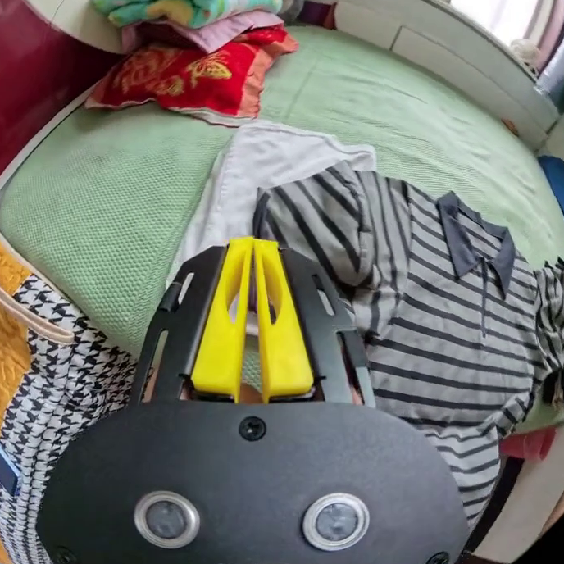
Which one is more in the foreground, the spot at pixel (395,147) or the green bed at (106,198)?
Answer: The green bed at (106,198).
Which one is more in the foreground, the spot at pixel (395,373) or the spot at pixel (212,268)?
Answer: The spot at pixel (212,268).
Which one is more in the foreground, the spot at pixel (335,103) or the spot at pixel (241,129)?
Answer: The spot at pixel (241,129).
